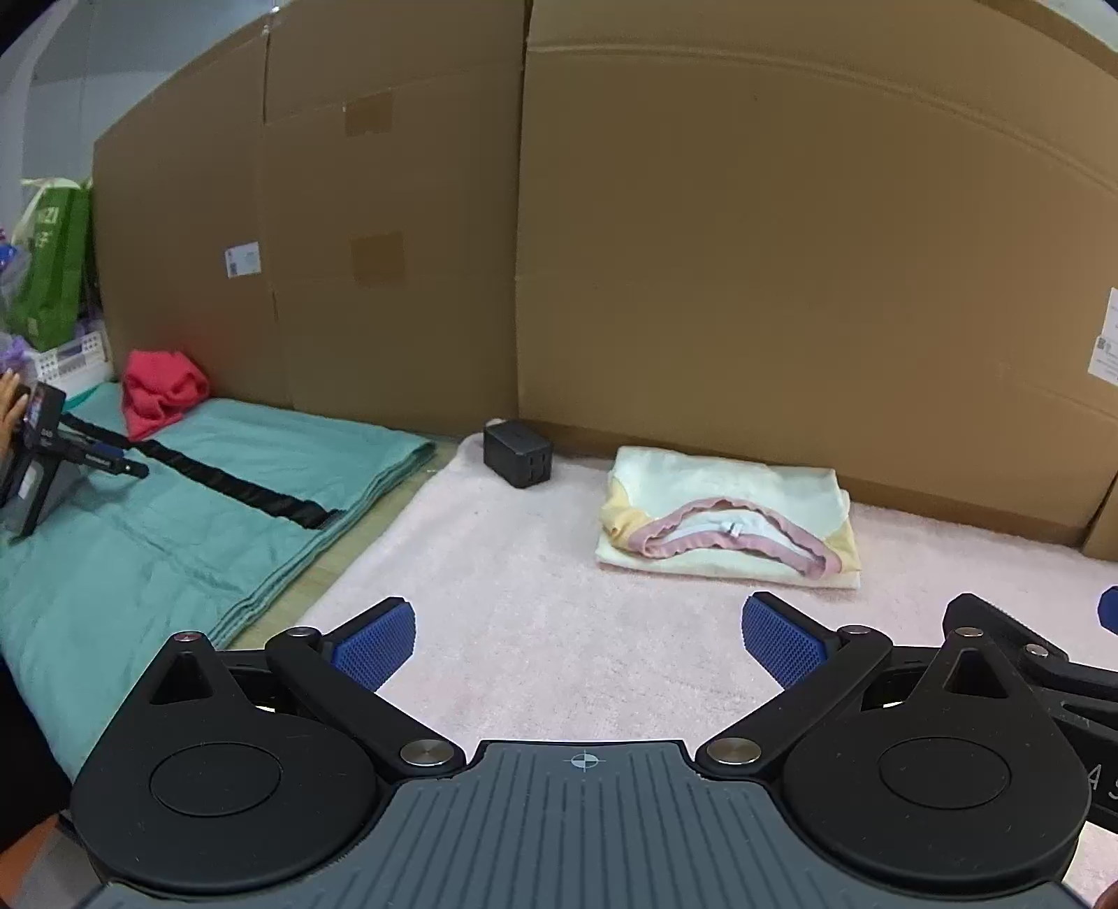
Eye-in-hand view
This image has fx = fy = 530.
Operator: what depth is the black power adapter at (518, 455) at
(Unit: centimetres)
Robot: The camera is 46 cm from the black power adapter at (518, 455).
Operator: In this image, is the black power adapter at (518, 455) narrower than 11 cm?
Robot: yes
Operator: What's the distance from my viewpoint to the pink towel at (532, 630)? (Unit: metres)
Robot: About 0.33 m.
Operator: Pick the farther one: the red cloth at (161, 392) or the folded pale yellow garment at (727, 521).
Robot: The red cloth is the more distant one.
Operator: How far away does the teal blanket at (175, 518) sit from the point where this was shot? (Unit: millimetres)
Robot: Roughly 402 mm.
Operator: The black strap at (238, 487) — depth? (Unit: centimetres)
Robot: Looks like 45 cm.
